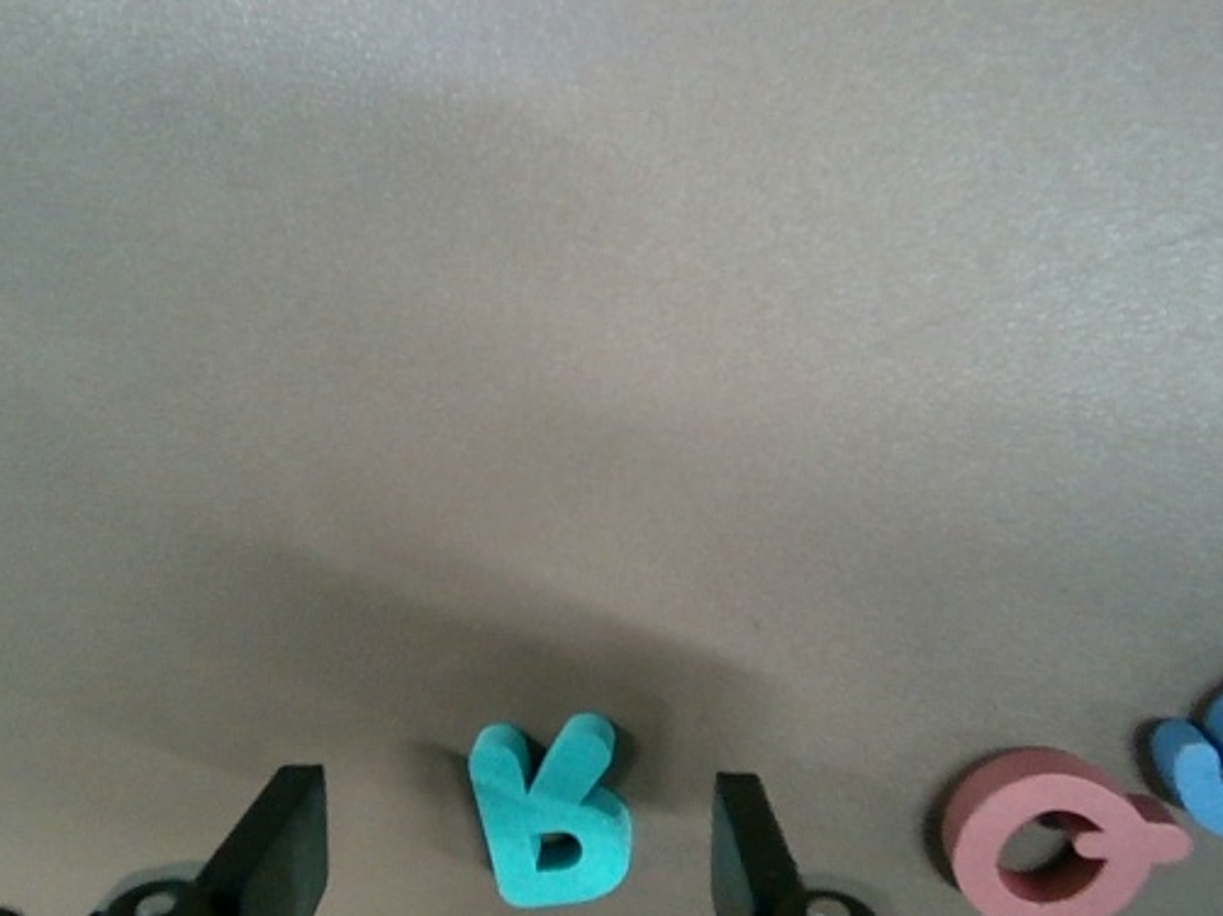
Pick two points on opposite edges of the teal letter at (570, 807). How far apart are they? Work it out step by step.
Actual span: about 2.6 cm
Endpoints: (481, 823), (623, 798)
Span in the image = sqrt((623 - 481)^2 + (823 - 798)^2) = 144 px
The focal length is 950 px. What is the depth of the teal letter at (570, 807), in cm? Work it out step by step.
Depth = focal length * actual span / span in the image = 950 * 2.6 / 144 = 17.2 cm
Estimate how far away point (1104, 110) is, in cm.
13.7
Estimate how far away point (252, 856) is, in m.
0.125
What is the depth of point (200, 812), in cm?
18.1
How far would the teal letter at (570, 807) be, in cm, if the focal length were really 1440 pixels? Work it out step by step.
Depth = focal length * actual span / span in the image = 1440 * 2.6 / 144 = 26.0 cm
